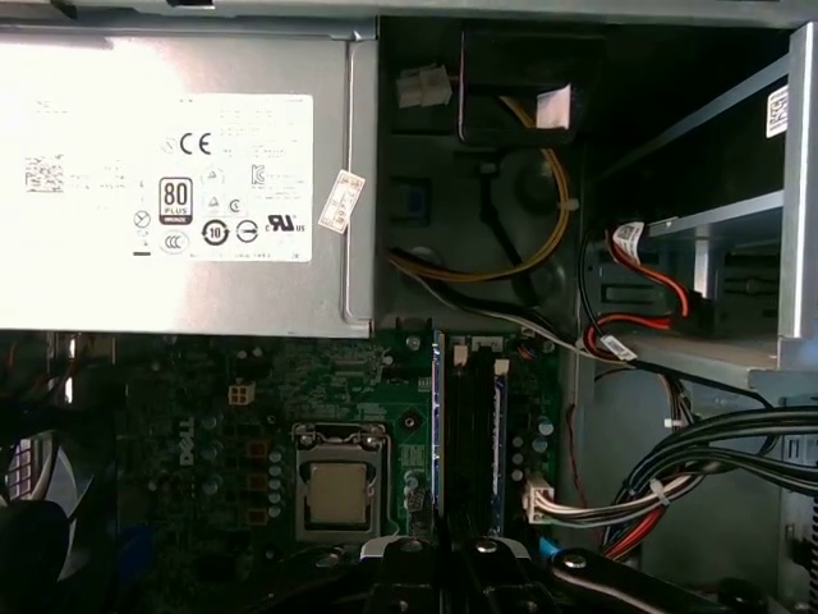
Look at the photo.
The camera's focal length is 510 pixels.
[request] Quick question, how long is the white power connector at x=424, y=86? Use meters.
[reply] 0.020 metres
